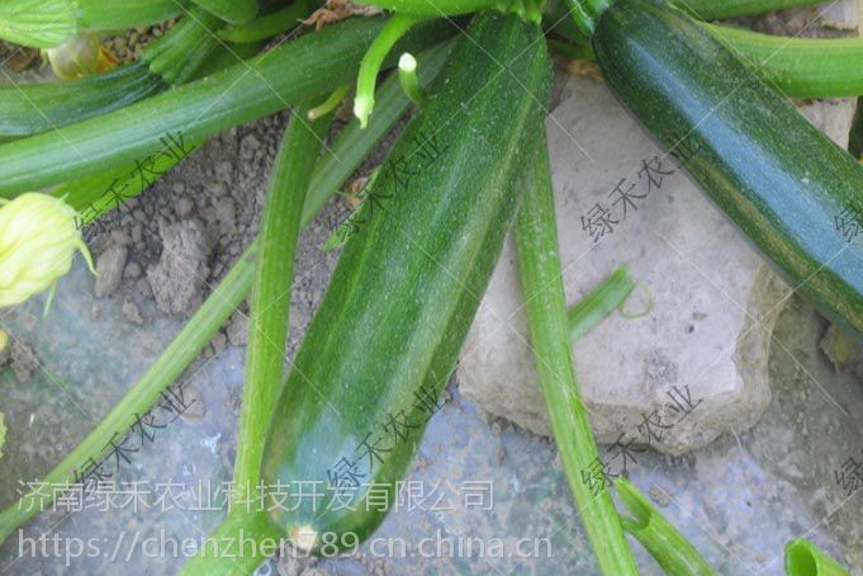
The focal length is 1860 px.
Side to side, the width of the white stone is about 13 centimetres.
A straight line from the white stone at <671, 282> to the plant stem at <274, 291> would be 17 centimetres long.
In the comparison between the zucchini at <406, 291> and the white stone, the closer to the camera is the zucchini.
The width of the zucchini at <406, 291> is 5 centimetres.
The estimated length of the zucchini at <406, 291> is 21 centimetres.
